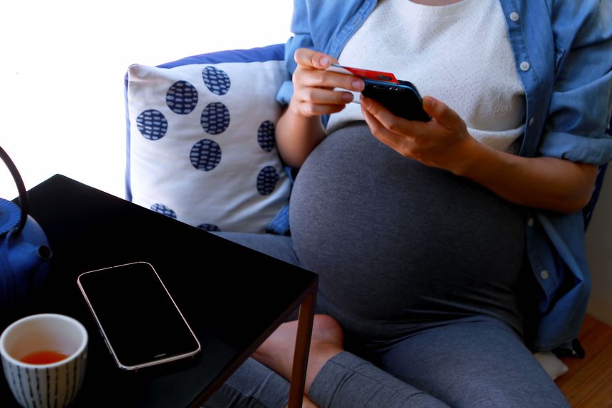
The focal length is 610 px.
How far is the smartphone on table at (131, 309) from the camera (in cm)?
75.0
